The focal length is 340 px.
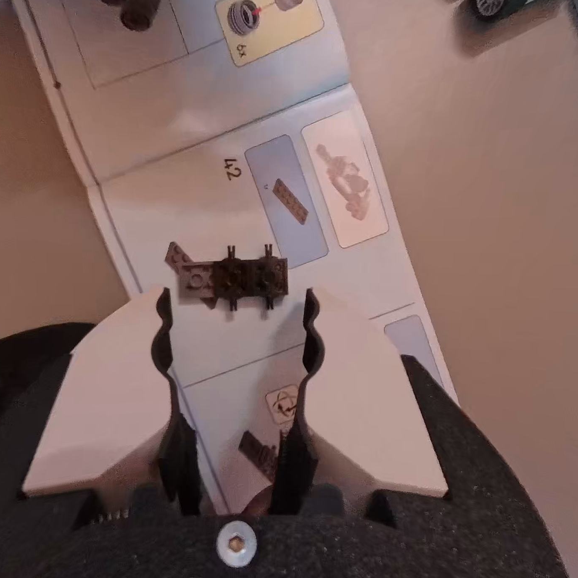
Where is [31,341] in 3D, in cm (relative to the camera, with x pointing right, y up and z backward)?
(-11.3, -2.3, -13.2)

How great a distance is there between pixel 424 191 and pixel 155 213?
0.121 m

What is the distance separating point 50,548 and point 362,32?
19.9 centimetres

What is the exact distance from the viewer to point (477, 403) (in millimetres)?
169

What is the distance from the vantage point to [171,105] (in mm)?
150

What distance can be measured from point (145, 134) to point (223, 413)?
133 mm

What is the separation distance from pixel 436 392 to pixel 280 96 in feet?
0.445

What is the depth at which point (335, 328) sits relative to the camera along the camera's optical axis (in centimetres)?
10.5

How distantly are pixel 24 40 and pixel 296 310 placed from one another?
17.2 cm

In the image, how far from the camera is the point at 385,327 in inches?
6.42

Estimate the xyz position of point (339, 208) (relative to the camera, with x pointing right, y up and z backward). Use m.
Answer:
(0.020, 0.035, -0.160)

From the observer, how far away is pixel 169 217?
0.495 feet

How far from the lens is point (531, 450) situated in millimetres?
172

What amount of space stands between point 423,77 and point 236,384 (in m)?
0.159

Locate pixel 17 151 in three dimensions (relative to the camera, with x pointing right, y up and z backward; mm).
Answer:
(-125, 63, -143)

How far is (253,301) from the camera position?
15.6 cm

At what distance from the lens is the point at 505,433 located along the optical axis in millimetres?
170

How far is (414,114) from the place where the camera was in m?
0.163
